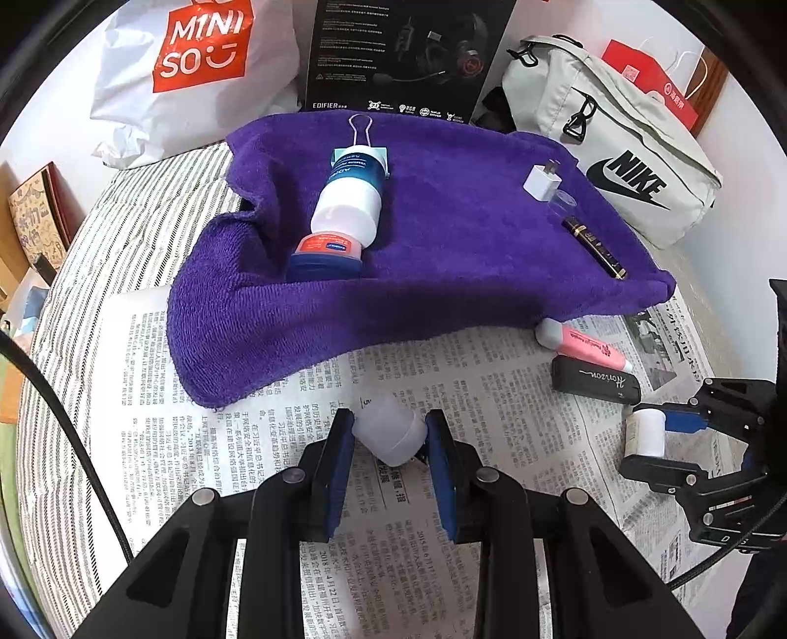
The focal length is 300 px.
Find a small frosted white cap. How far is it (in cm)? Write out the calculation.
Location: (386, 426)
Opposite edges: (361, 407), (417, 451)
Apparent span = √((417 - 361)² + (451 - 407)²) = 71 px
Real span ≈ 2.7 cm
Distance from the camera = focal length · real span / apparent span = 300 · 2.7 / 71 = 11.4 cm
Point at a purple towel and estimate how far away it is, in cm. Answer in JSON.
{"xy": [463, 251], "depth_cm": 18.6}
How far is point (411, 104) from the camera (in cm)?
28.1
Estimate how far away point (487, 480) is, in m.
0.076
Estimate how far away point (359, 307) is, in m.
0.122
